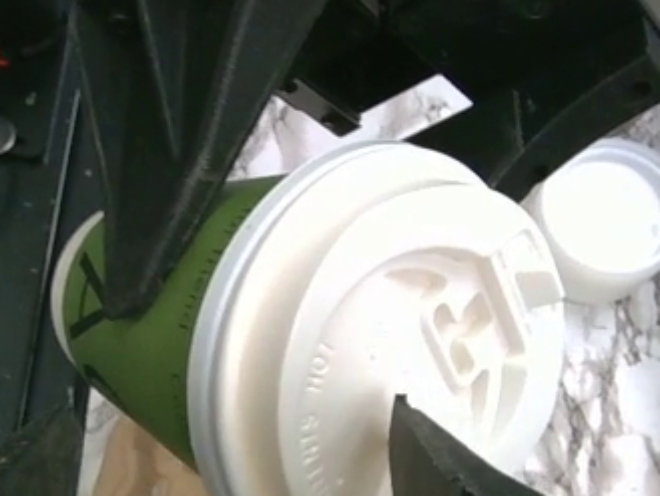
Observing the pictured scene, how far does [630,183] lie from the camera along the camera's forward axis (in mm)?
536

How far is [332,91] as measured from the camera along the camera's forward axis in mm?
245

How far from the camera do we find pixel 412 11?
204 mm

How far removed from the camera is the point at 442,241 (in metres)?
0.153

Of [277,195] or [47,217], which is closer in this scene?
[277,195]

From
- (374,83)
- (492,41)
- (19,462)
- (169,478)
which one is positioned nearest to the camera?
(19,462)

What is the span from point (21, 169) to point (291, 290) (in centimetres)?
39.1

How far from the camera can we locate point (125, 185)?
7.06 inches

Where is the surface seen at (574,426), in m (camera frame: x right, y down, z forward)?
(0.157, 0.116, 0.512)

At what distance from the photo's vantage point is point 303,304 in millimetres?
138

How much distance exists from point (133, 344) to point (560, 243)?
0.389m

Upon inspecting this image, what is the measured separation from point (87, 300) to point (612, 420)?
1.383 ft

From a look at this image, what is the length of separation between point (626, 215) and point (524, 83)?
13.20 inches

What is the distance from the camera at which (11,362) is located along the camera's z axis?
432 mm

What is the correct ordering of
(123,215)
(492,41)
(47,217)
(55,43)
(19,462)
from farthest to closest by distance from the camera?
(55,43), (47,217), (492,41), (123,215), (19,462)

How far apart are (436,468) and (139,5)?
0.403 ft

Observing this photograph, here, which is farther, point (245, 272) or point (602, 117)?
point (602, 117)

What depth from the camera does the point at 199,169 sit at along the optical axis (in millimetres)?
163

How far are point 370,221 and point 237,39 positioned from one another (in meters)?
0.046

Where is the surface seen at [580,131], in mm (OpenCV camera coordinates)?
(66, -30, 218)

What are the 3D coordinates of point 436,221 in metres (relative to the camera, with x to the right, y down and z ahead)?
(0.020, -0.005, 0.152)

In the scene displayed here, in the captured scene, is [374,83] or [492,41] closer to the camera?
[492,41]

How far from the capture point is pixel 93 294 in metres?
0.193
